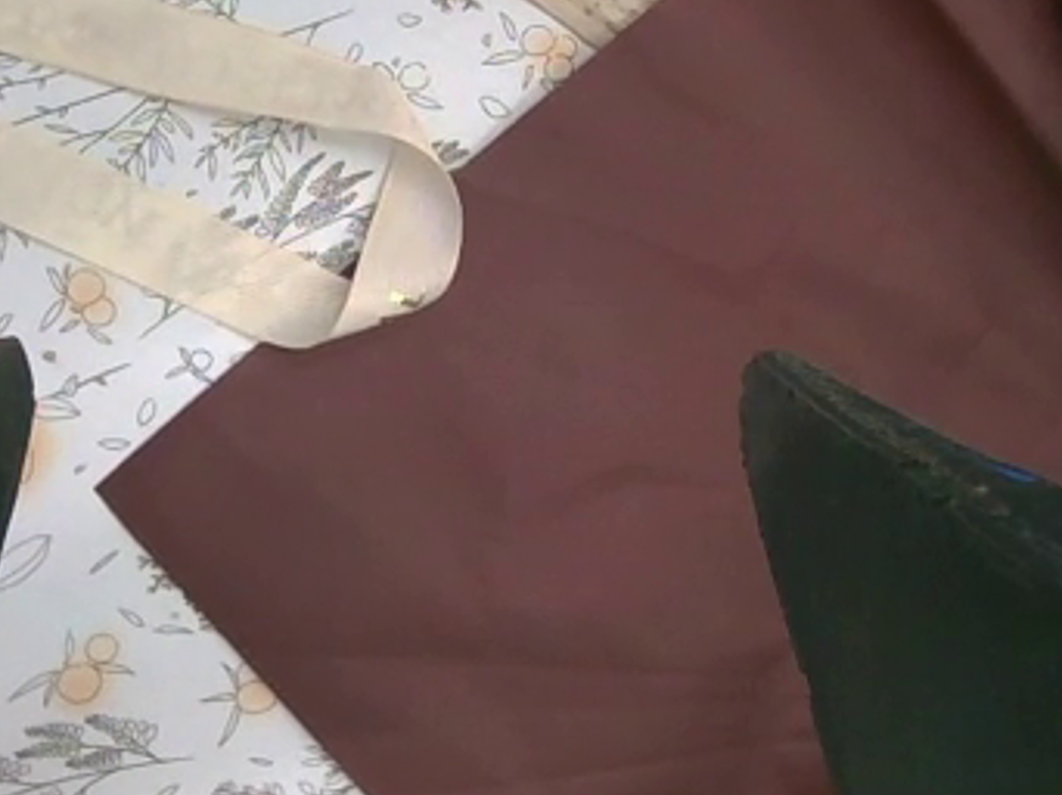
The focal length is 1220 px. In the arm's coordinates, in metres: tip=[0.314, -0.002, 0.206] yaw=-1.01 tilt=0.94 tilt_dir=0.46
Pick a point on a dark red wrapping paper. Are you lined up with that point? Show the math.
Dark red wrapping paper: pixel (467, 523)
Where the gripper would land if it went straight down: (299, 329)
Error right in the image ≈ 0.047 m
Error up in the image ≈ -0.054 m
Image right, in the arm's axes = (cos(yaw), sin(yaw)) = (cos(-1.01), sin(-1.01)) = (0.532, -0.847)
Image up, in the arm's axes = (-sin(yaw), cos(yaw)) = (0.847, 0.532)
Move = error right × image right + error up × image up = 0.047 × (0.532, -0.847) + (-0.054) × (0.847, 0.532) = (-0.021, -0.069) m
Goal = tip + move = (0.314, -0.002) + (-0.021, -0.069) = (0.293, -0.071) m
Distance to move = √((-0.021)² + (-0.069)²) = 0.072 m
Lined up (within 0.02 m)? 0.072 ≥ 0.02, so no
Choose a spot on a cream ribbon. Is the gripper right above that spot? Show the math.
Cream ribbon: pixel (94, 29)
Where the gripper would land if it went straight down: (299, 329)
Error right in the image ≈ -0.056 m
Error up in the image ≈ 0.080 m
Image right, in the arm's axes = (cos(yaw), sin(yaw)) = (cos(-1.01), sin(-1.01)) = (0.532, -0.847)
Image up, in the arm's axes = (-sin(yaw), cos(yaw)) = (0.847, 0.532)
Move = error right × image right + error up × image up = -0.056 × (0.532, -0.847) + 0.080 × (0.847, 0.532) = (0.038, 0.090) m
Goal = tip + move = (0.314, -0.002) + (0.038, 0.090) = (0.352, 0.088) m
Distance to move = √(0.038² + 0.090²) = 0.098 m
Lined up (within 0.02 m)? 0.098 ≥ 0.02, so no
